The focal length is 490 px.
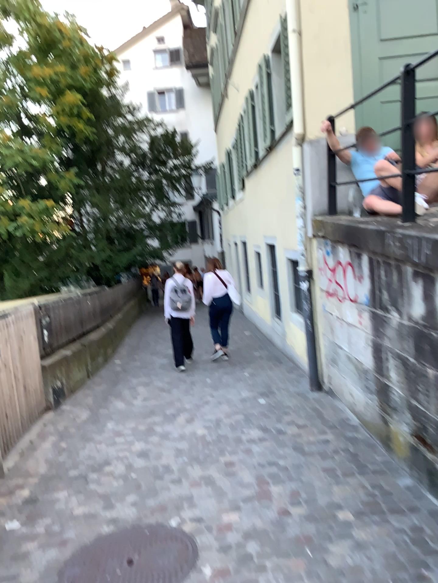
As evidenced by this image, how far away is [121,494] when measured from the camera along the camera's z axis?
3357 mm

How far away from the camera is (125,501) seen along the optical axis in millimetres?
3250

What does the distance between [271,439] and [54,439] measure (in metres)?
2.10

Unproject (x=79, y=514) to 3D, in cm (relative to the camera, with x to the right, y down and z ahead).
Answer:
(-89, 149, 313)

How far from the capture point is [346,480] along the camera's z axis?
3164 millimetres

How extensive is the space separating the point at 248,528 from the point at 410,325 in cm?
151

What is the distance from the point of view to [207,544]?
2.64 m

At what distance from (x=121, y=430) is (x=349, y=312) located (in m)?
2.45

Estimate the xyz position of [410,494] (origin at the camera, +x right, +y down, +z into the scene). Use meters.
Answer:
(1.15, 1.25, 2.90)

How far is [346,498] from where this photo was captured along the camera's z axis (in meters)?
2.94

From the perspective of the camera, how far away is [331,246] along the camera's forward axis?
14.8 ft

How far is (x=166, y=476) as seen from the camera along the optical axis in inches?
140

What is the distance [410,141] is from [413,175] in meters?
0.22

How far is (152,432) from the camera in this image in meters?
4.56

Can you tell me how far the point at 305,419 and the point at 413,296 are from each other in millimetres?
2018

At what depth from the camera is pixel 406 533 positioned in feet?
8.35

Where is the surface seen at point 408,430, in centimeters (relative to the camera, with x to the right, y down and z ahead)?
(120, 92, 306)
